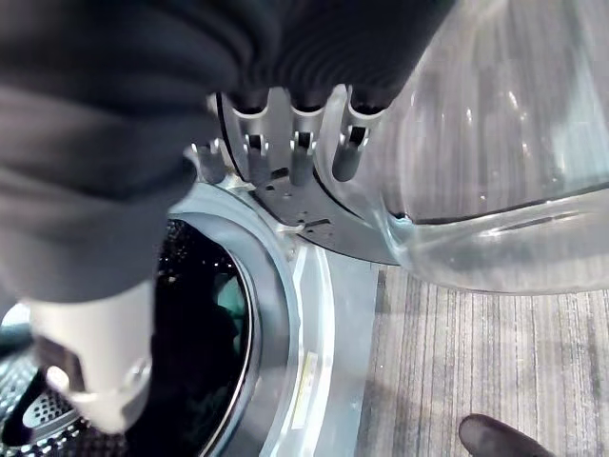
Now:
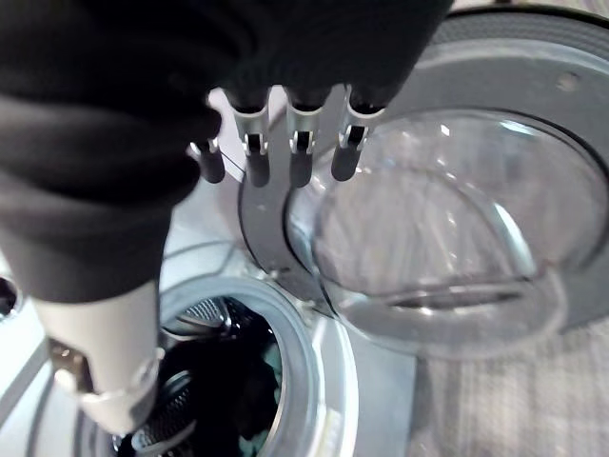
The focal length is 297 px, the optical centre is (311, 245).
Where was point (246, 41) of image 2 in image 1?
on the gripper
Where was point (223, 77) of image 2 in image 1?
on the gripper
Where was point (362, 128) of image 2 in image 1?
on the gripper
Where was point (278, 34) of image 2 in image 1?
on the gripper
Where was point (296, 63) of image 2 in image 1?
on the gripper
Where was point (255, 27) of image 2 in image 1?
on the gripper
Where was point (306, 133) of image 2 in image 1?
on the gripper
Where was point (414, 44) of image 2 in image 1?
on the gripper
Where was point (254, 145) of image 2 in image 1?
on the gripper
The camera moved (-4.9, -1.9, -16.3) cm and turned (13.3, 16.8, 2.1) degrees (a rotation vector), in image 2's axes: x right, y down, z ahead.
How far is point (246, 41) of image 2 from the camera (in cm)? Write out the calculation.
Same point in image 1: it moves with the camera, so can't triangulate
Estimated depth ~ 6.8 cm
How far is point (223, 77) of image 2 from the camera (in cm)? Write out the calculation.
Same point in image 1: it moves with the camera, so can't triangulate
Estimated depth ~ 8.2 cm
